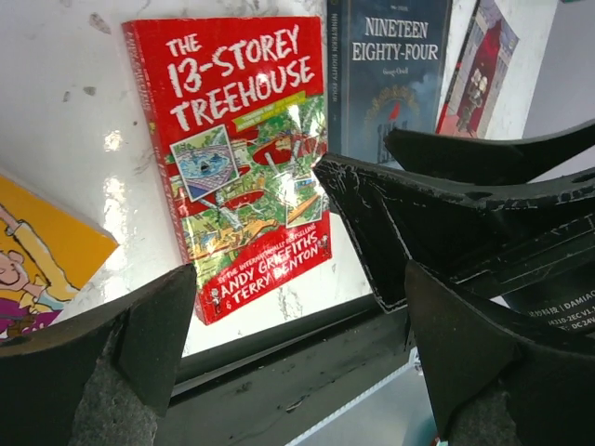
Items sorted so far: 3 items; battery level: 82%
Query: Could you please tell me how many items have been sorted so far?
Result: So far, 3 items have been sorted.
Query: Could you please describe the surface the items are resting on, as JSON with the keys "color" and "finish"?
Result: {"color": "white", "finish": "glossy"}
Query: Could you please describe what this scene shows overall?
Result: Several books lie on a glossy white surface, seen from a camera mounted near a dark gripper. A red children's book and a dark blue novel are near the top and middle, with parts of other books at the left and upper right edges. The gripper's black parts fill much of the lower and right areas.
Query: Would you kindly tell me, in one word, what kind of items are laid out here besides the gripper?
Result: Books
Query: Along whichever side is longest, how long is the red book at (242,158)? Tell me briefly.
Result: Looks like 0.197 metres.
